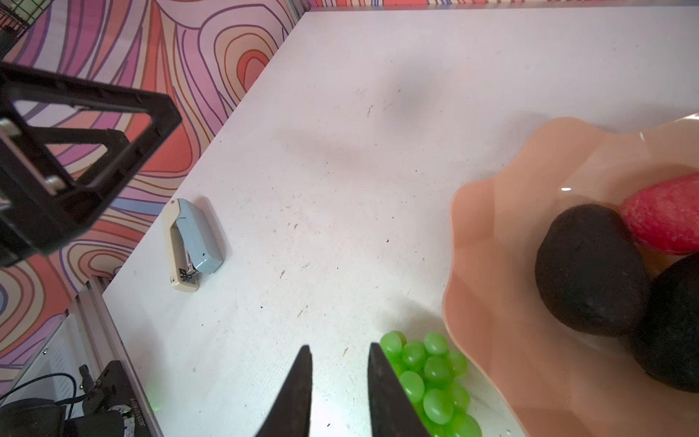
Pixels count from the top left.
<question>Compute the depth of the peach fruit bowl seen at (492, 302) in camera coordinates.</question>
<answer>The peach fruit bowl seen at (492, 302) lies at roughly 8.1 inches from the camera.</answer>
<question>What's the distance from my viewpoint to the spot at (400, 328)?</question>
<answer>The spot at (400, 328) sits 9.8 inches from the camera.</answer>
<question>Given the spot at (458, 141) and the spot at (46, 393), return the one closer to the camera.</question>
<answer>Of the spot at (46, 393) and the spot at (458, 141), the one nearer the lens is the spot at (458, 141).</answer>
